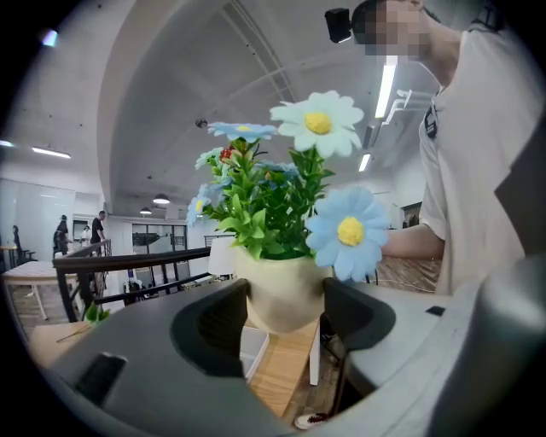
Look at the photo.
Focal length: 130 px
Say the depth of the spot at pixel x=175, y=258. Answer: 74 centimeters
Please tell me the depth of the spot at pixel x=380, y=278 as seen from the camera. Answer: 193 centimeters
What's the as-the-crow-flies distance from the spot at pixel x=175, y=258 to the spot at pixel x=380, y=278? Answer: 301 centimeters
